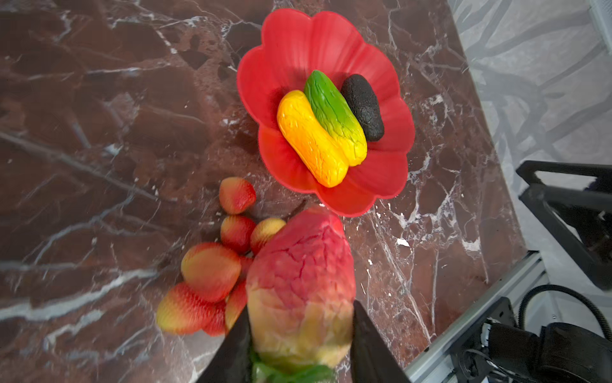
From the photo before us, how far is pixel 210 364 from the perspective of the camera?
0.206ft

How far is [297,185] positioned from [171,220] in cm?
13.1

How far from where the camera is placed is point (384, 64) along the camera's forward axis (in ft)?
1.069

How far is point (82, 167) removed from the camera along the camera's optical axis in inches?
7.53

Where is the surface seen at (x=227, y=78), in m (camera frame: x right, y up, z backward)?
(-0.095, 0.128, -0.264)

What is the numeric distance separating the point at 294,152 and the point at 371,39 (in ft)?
0.926

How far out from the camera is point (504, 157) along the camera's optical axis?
551mm

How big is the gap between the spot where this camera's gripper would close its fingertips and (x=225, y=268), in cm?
8.0

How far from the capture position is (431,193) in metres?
0.399

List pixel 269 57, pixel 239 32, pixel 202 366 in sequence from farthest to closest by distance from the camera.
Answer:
pixel 239 32
pixel 269 57
pixel 202 366

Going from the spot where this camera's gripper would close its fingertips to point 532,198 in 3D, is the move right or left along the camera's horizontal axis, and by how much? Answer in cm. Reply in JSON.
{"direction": "right", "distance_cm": 19.2}

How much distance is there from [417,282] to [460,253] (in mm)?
132

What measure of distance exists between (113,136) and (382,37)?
0.455 meters

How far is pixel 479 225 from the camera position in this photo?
0.451 m

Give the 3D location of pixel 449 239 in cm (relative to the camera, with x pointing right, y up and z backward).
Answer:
(26.7, -8.5, -39.8)

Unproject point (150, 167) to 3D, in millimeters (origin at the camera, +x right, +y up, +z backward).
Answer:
(-154, 22, -214)

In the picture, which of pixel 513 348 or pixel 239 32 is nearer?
pixel 239 32

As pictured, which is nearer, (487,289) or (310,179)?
(310,179)

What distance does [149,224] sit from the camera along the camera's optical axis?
0.206 meters

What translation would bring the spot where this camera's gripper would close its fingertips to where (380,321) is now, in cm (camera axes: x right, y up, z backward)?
(10.6, -12.0, -20.7)

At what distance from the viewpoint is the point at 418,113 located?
42.4 cm

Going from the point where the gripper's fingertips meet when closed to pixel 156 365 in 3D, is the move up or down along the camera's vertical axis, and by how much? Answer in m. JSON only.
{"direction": "down", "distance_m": 0.094}

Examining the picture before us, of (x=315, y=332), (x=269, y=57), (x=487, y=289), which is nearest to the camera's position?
(x=315, y=332)

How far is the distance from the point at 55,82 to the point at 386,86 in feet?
1.254

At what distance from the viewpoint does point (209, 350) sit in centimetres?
20.9

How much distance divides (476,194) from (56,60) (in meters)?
0.667

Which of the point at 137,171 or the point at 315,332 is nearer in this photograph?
the point at 315,332
